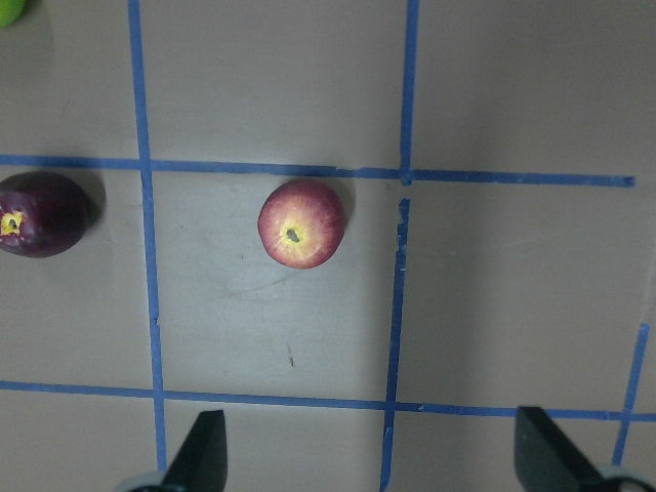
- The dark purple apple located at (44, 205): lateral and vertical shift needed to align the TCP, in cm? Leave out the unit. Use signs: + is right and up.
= -24.9, +6.6
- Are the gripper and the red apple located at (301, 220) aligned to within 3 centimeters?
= no
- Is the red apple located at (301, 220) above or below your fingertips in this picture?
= above
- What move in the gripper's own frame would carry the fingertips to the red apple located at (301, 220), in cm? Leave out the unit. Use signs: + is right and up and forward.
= -3.8, +5.3, +23.4
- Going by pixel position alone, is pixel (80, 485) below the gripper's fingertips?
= yes
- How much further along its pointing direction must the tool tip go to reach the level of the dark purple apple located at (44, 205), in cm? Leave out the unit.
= 23.6
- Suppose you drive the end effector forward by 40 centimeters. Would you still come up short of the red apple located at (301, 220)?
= no
